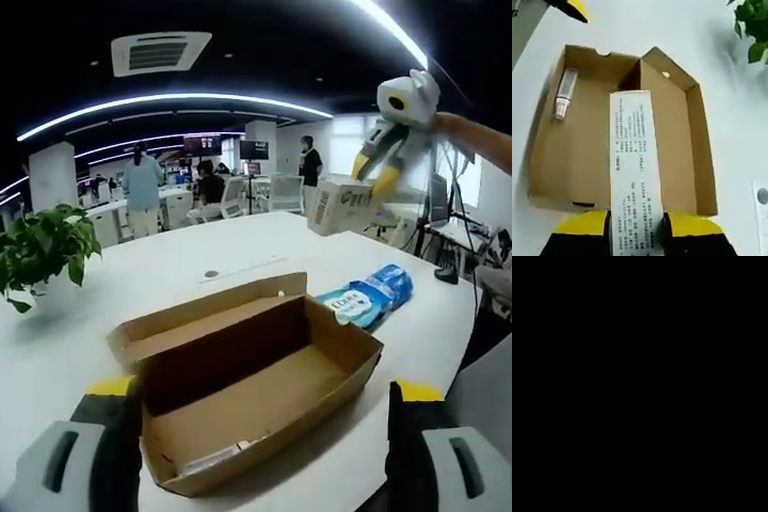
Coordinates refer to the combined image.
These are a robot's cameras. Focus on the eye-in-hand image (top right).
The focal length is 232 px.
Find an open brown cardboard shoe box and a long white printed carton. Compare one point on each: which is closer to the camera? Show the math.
Open brown cardboard shoe box: pixel (584, 147), depth ~ 40.9 cm
Long white printed carton: pixel (636, 180), depth ~ 12.2 cm
Comparison: 12.2 < 40.9
Closer: long white printed carton
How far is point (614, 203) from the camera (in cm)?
11.4
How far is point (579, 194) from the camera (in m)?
0.356
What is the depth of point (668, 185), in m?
0.355
